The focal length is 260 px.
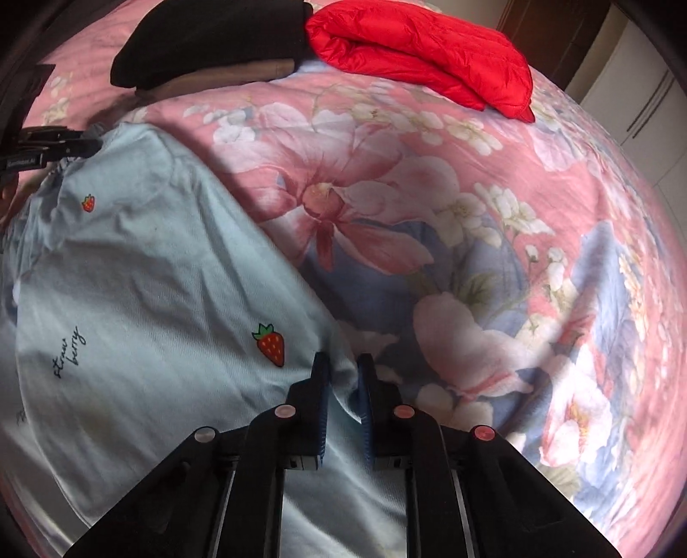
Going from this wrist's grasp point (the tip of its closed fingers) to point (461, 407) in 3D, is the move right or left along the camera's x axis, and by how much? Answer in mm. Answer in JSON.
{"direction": "right", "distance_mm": 53}

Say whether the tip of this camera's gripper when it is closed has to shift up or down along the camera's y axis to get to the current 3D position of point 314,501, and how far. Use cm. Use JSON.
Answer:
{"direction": "down", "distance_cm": 5.1}

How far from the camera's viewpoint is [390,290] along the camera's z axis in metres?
0.12

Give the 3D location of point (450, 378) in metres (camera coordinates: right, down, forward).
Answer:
(0.049, 0.038, 0.110)

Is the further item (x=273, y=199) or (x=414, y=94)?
(x=414, y=94)

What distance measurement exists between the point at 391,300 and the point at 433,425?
6.5cm

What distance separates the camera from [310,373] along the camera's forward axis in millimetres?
106

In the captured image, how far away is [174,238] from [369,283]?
0.11 meters

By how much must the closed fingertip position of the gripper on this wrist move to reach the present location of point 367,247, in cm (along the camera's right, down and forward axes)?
(1.2, -6.0, 0.3)

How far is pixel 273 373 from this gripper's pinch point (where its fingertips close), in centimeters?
3.9

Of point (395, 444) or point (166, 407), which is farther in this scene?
point (166, 407)

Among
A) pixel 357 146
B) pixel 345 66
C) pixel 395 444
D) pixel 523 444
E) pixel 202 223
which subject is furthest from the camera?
pixel 345 66

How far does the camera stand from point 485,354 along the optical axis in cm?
11.4

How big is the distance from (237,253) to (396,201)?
3.56 inches

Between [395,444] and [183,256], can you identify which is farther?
[183,256]

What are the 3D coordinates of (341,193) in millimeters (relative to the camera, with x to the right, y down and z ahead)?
(0, -57, 142)

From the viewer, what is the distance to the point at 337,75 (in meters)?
0.19

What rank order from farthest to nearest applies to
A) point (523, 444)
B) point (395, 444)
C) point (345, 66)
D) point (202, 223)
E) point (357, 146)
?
1. point (345, 66)
2. point (357, 146)
3. point (202, 223)
4. point (523, 444)
5. point (395, 444)

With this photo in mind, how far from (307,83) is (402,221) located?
0.572 ft

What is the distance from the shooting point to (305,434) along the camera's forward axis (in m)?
0.07

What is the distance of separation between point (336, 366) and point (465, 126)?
223 mm

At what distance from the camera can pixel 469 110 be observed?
19.5 centimetres

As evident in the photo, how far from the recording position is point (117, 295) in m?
0.10

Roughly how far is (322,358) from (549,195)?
0.21 metres

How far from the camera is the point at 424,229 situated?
0.14 m

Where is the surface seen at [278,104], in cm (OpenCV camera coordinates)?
(-5.0, -14.8, 16.3)

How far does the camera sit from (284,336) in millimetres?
111
